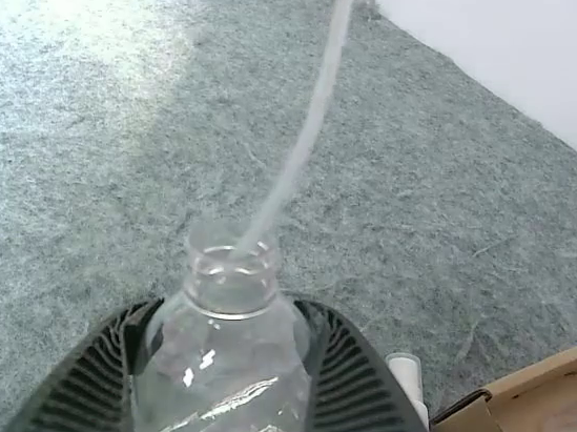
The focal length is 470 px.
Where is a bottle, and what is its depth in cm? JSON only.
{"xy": [223, 382], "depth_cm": 10.8}
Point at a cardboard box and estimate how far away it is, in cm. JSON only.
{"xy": [517, 422], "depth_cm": 25.0}
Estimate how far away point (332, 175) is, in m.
0.34
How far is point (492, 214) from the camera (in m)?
0.34
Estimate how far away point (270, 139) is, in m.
0.35
